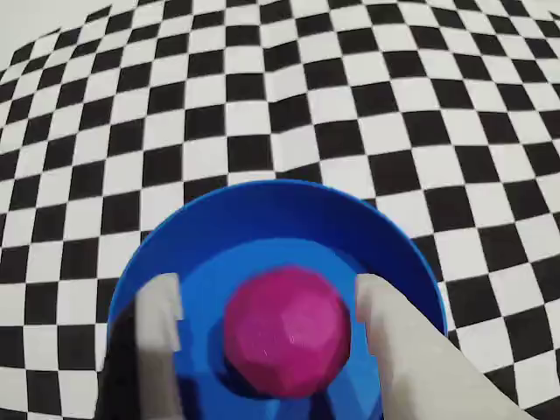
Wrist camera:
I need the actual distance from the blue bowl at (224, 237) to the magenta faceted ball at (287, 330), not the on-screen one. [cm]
6.6
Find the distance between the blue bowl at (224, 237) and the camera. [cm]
17.7
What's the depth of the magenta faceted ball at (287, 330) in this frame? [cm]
12.0
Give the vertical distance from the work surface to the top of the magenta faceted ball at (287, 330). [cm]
5.2
